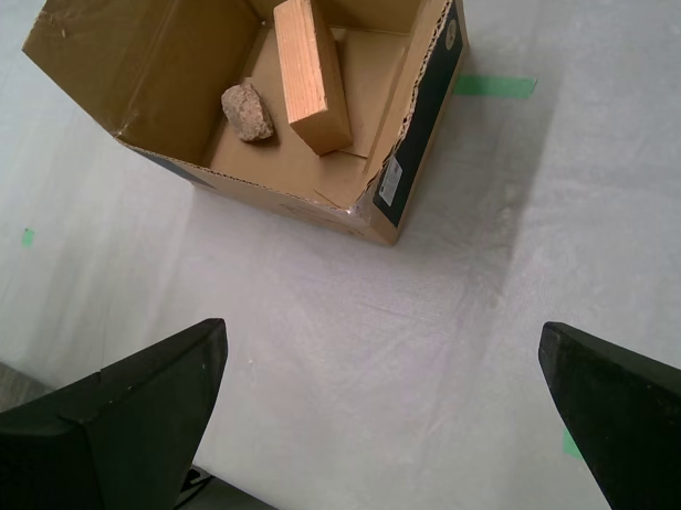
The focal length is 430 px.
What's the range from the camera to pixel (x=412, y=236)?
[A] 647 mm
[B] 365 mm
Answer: B
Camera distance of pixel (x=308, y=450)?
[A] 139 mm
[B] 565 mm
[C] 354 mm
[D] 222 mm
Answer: C
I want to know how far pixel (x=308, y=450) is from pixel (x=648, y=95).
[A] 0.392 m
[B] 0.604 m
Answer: A
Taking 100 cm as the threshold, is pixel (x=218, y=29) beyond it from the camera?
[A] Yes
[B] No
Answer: B
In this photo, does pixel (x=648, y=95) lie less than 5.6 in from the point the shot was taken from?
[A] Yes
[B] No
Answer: B
